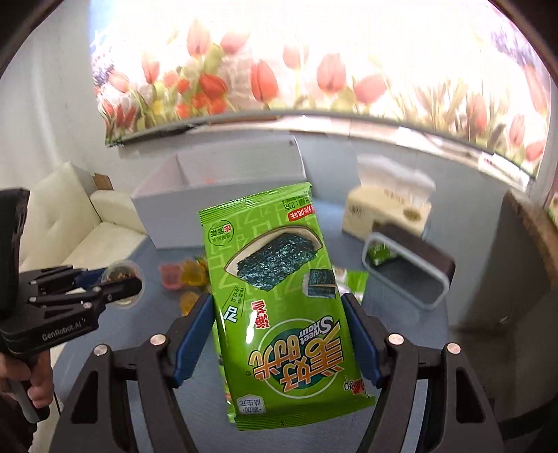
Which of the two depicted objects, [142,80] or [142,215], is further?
[142,80]

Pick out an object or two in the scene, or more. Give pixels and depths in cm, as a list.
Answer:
- seaweed pack (276, 307): 10.6 cm

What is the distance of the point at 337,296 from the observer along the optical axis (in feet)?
0.335

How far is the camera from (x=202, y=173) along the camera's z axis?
0.480 metres

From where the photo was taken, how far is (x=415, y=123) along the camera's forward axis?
31.2cm

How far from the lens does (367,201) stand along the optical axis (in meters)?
0.307

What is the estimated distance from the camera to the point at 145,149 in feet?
2.148

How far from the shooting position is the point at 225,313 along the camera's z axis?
4.30 inches

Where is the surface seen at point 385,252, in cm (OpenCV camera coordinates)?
(16.2, 1.8, 28.5)

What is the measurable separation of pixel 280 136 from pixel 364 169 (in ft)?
0.860

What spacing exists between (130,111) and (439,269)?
0.887 meters

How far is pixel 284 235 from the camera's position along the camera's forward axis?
12.1 centimetres

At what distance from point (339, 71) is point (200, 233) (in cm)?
40.3

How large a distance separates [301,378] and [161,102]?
2.221ft

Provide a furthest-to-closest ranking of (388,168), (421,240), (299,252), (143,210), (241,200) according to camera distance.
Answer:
(143,210), (388,168), (421,240), (241,200), (299,252)

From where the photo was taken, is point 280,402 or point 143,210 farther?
point 143,210

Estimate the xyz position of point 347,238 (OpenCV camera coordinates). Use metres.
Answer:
(0.125, -0.003, 0.360)

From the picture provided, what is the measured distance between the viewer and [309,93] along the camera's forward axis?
13.95 inches
